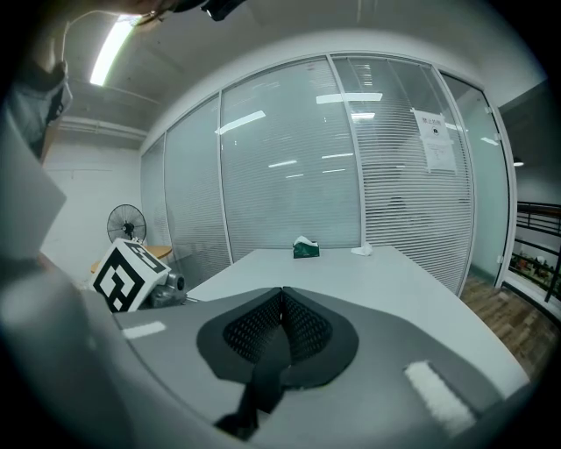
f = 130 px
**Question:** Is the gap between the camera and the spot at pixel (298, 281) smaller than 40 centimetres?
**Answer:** no

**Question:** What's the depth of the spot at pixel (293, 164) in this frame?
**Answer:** It's about 86.2 centimetres away.

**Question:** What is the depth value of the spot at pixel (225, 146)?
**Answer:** I'd estimate 100.1 centimetres.

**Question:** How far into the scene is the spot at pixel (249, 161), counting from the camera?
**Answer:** I'd say 95.6 centimetres.

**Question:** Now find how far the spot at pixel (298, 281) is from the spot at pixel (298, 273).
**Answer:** Looks like 7.0 centimetres.

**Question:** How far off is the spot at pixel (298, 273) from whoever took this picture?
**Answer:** It's about 58.7 centimetres away.

